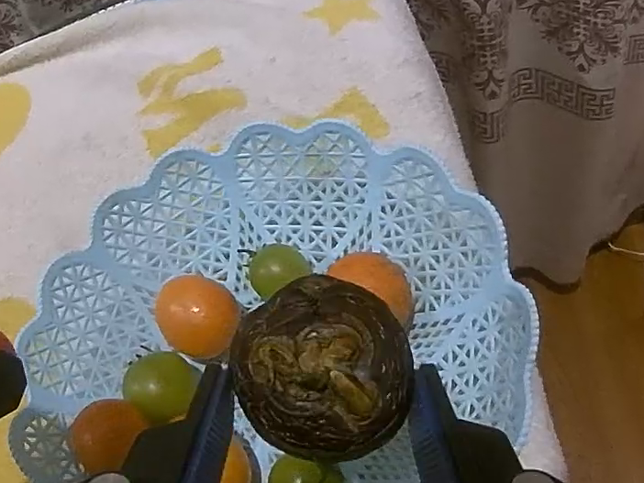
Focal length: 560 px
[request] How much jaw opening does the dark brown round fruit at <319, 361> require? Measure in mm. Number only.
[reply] 36
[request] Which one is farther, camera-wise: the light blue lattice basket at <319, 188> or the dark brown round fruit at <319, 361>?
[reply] light blue lattice basket
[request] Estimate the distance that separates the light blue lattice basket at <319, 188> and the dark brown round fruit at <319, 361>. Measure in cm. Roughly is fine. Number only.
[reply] 16
